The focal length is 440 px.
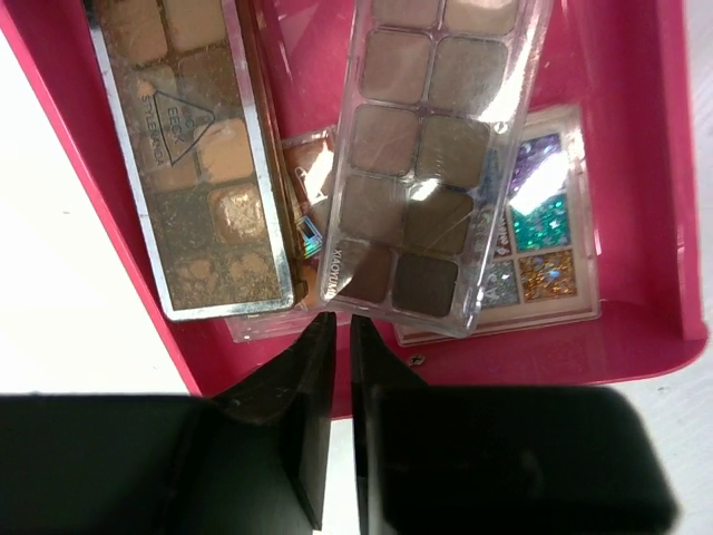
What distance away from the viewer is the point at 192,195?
147mm

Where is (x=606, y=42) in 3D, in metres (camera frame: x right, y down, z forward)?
(0.068, -0.064, 0.119)

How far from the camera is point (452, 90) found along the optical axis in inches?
4.88

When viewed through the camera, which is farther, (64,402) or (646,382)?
(646,382)

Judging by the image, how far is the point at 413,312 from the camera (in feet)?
0.463

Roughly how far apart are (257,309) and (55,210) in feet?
0.395

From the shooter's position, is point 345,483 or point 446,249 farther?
point 345,483

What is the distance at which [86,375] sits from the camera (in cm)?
22.7

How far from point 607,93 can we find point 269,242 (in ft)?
0.368

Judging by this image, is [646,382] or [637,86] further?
[646,382]

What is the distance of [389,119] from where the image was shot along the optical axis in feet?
0.424

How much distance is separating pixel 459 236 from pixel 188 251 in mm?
92

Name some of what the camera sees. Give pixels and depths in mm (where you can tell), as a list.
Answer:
- clear-cased brown palette (429, 167)
- multicoloured glitter palette (543, 229): 144 mm
- silver-framed brown palette (201, 156): 144 mm

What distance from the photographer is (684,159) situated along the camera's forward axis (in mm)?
107

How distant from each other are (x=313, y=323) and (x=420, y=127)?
6.6cm

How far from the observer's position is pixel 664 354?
0.126 m

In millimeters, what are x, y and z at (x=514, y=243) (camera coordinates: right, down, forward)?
(52, -10, 147)

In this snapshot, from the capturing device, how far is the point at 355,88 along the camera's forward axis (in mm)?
130
